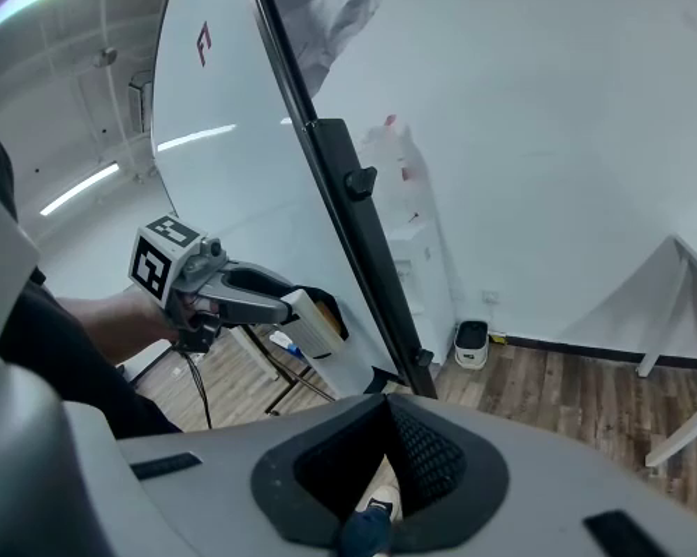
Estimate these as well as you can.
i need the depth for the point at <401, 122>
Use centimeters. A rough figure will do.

87 centimeters

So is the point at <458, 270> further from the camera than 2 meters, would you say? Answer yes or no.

no

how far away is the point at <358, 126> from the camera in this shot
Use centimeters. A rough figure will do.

100 centimeters

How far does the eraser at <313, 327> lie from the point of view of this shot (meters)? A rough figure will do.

0.25 meters

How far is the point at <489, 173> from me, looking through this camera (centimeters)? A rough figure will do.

74 centimeters

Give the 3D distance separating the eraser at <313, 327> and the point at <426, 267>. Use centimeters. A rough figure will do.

89 centimeters

